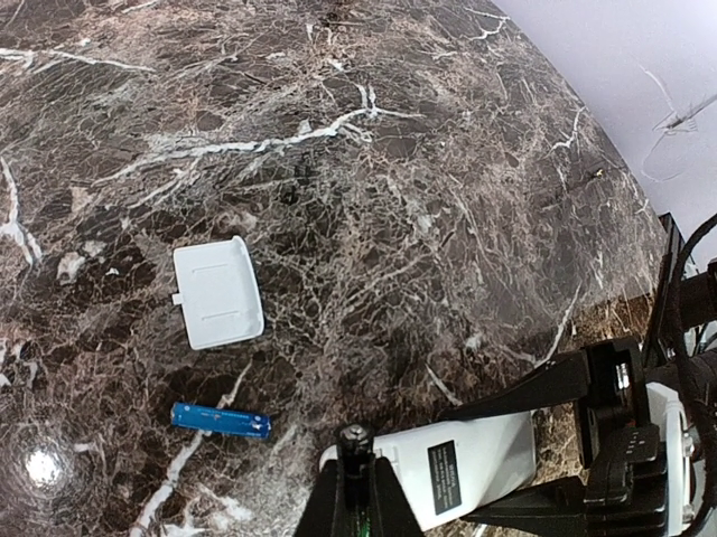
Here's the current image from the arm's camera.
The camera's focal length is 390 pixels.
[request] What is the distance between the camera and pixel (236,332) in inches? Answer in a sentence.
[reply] I'd say 6.7 inches.
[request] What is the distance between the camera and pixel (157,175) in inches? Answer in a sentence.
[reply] I'd say 7.1 inches.
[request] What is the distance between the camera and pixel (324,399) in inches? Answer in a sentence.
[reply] I'd say 7.0 inches.
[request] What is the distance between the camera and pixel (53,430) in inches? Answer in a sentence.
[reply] I'd say 4.8 inches.
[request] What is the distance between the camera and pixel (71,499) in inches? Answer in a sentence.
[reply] I'd say 4.5 inches.
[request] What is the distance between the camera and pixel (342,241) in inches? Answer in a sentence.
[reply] I'd say 8.3 inches.
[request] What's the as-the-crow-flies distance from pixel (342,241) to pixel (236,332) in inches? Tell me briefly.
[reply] Close to 3.0 inches.
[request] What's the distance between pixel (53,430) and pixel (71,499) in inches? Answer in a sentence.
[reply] It's about 1.2 inches.
